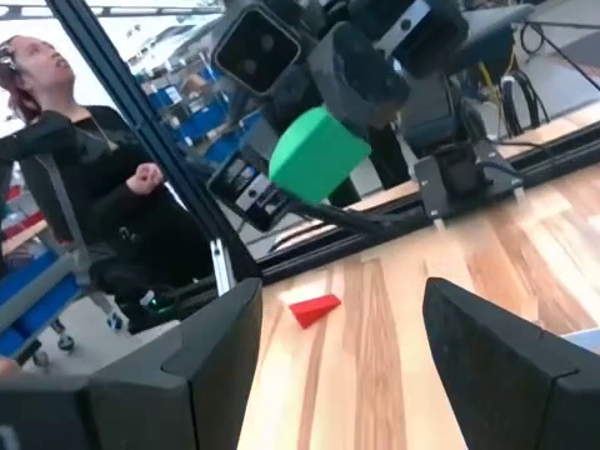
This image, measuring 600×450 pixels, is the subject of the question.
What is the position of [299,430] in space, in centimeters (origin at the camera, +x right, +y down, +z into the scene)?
(0.0, 19.4, 37.8)

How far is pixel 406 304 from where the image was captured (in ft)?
1.494

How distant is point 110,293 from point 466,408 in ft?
2.407

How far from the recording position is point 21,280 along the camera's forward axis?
2.590 m

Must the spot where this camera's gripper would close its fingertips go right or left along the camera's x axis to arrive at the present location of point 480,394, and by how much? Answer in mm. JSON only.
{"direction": "right", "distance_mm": 23}

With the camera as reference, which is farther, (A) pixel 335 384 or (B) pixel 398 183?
(B) pixel 398 183

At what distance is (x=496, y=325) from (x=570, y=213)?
0.457 meters

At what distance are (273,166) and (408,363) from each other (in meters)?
0.274

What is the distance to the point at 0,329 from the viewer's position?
96.03 inches

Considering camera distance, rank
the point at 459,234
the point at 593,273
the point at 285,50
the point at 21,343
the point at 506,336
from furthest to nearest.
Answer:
the point at 21,343 > the point at 459,234 > the point at 593,273 > the point at 285,50 > the point at 506,336

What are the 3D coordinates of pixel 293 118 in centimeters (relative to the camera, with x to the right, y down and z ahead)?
(-0.4, -6.7, 25.5)

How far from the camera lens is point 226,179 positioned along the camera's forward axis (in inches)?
11.33

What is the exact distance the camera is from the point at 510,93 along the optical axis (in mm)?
1252

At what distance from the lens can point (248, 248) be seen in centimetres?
67.9

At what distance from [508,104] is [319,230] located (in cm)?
93.4

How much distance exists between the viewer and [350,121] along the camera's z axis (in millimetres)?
183

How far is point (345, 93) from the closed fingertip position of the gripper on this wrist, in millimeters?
122

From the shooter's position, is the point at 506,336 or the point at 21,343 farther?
the point at 21,343

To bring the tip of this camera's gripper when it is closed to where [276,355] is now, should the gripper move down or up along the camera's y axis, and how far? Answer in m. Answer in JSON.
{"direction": "down", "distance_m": 0.141}

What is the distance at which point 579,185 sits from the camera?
476mm

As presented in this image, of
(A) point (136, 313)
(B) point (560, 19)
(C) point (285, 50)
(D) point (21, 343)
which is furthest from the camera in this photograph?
(B) point (560, 19)

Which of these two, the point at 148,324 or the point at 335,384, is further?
the point at 148,324

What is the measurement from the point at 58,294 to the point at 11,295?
261 mm

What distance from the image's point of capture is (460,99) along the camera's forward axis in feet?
1.607

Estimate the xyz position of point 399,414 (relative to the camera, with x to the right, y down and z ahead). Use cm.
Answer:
(8.5, 16.1, 33.9)

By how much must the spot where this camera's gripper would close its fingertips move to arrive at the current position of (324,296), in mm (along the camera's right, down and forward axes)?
(21, 76, 427)

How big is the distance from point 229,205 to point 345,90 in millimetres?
129
